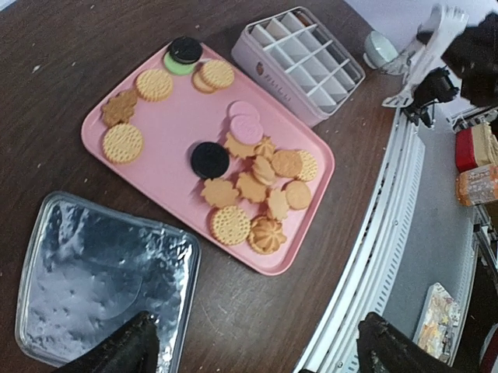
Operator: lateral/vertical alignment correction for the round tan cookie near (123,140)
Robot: 151 mm left, 33 mm up.
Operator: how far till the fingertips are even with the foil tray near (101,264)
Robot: 121 mm.
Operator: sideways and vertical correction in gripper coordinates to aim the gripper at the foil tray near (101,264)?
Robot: 165 mm left, 79 mm down.
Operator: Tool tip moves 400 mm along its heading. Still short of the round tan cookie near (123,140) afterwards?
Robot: No.
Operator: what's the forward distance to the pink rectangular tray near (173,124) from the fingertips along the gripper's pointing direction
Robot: 249 mm.
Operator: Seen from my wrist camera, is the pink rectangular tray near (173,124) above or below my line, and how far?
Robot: 39 mm up.
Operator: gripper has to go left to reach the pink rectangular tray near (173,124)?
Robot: Yes.
